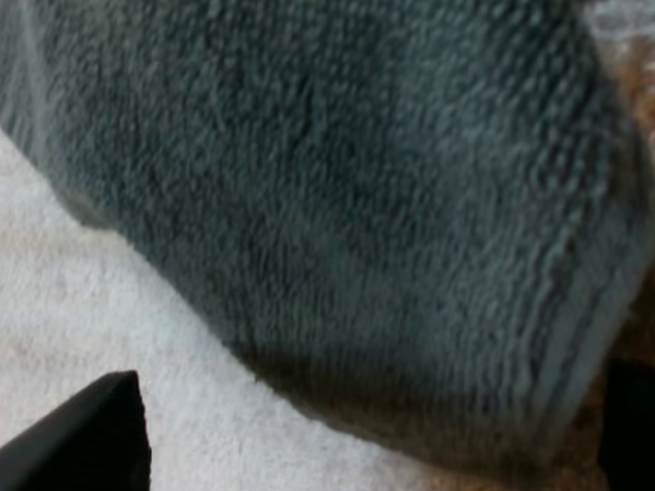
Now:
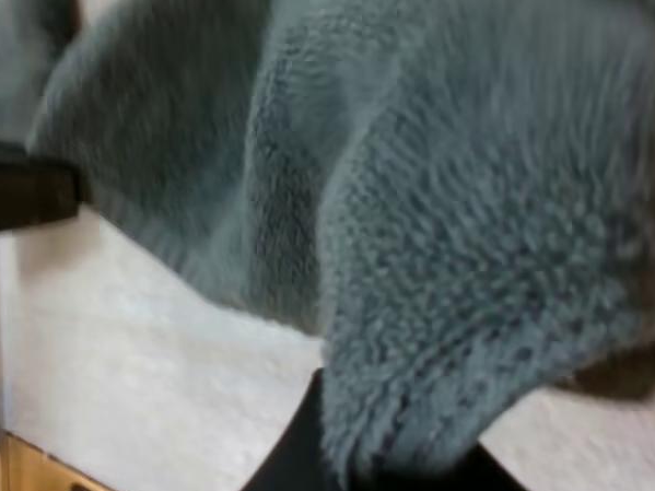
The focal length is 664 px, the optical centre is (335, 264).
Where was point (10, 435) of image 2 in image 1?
out of view
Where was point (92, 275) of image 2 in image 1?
out of view
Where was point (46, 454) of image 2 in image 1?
out of view
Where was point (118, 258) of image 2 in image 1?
out of view
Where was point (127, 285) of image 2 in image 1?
out of view
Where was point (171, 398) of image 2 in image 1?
out of view
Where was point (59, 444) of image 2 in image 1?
out of view
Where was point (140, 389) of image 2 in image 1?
out of view
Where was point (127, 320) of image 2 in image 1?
out of view
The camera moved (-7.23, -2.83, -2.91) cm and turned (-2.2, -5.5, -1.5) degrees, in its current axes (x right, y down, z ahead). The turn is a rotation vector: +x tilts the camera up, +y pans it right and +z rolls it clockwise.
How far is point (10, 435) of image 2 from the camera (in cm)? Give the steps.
In image 1: out of view, so can't triangulate
Depth ≈ 54.6 cm
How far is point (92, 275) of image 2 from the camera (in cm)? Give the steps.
In image 1: out of view, so can't triangulate
Depth ≈ 44.0 cm
